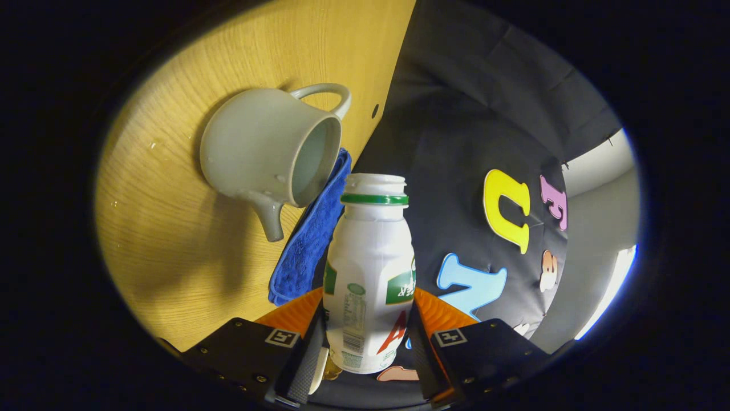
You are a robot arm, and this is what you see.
From the lens, pixel [520, 190] is about 540 millimetres away.
From the lens, pixel [389, 238] is about 92 millimetres away.
From the lens, pixel [463, 278] is about 432 millimetres away.
From the lens, pixel [512, 146] is about 606 millimetres away.
From the lens, pixel [410, 319] is about 101 millimetres away.
From the lens, pixel [392, 267] is about 89 millimetres away.
Pixel [300, 307] sits 98 millimetres from the camera.
The distance from pixel [392, 267] to pixel [463, 278] is 471 millimetres.
